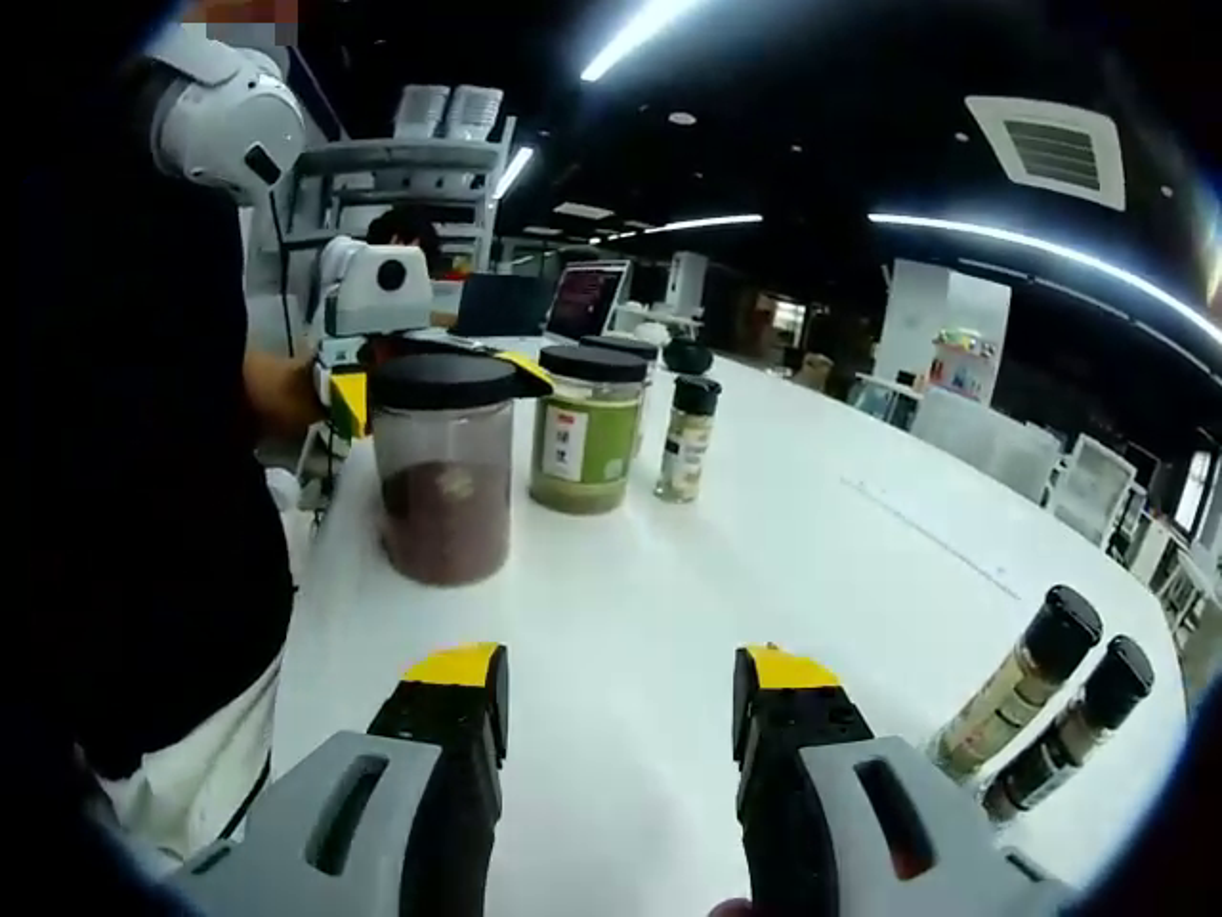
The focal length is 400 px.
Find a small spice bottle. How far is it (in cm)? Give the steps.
Location: (684, 440)
Edges: (676, 500), (699, 376)
Apparent span = sqrt((699 - 676)**2 + (500 - 376)**2) = 126 px
Actual span ~ 11.1 cm
Depth = focal length * actual span / apparent span = 400 * 11.1 / 126 = 35.2 cm
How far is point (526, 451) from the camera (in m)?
0.416
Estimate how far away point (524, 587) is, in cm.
23.1
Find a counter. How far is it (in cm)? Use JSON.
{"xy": [802, 554], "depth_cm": 30.5}
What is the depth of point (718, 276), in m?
5.162
